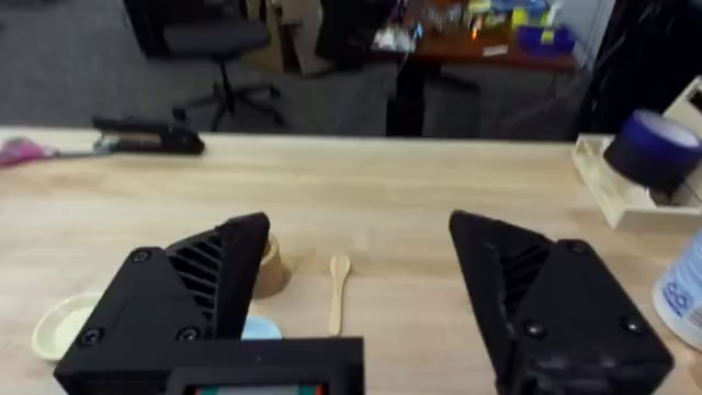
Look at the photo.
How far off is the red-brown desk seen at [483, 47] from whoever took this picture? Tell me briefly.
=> Approximately 1.4 m.
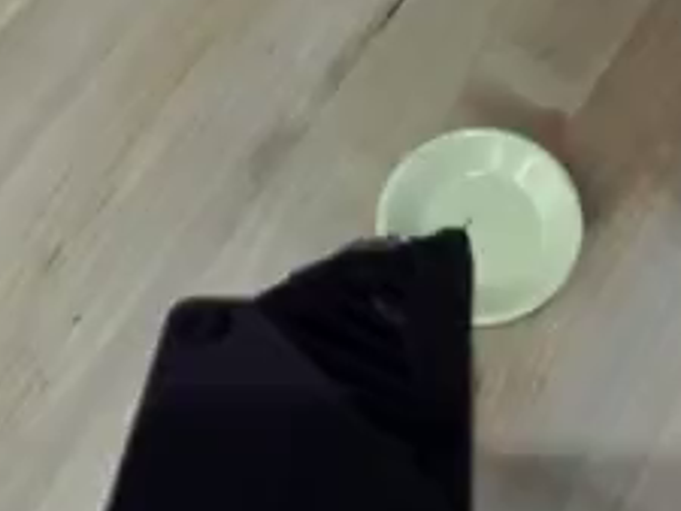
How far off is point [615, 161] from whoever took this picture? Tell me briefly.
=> Approximately 0.4 m.
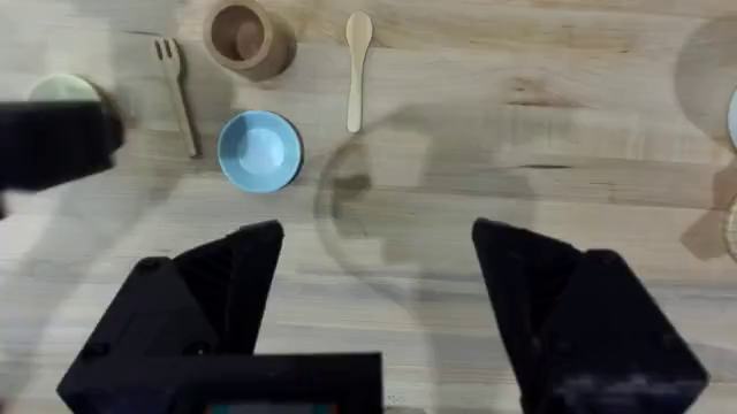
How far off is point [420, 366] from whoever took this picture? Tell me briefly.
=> Approximately 0.4 m.
